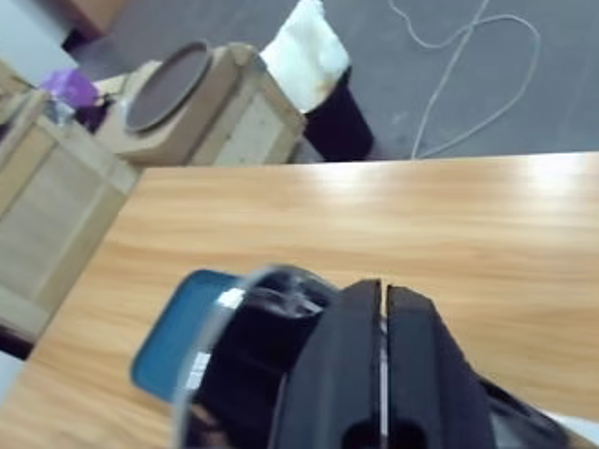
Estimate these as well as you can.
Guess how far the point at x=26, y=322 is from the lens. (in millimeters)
1044
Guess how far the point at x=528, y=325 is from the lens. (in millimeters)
428
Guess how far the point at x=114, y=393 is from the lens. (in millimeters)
680
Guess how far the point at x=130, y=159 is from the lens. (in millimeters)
1320
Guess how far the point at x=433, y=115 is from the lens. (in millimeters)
1810
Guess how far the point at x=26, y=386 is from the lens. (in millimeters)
796
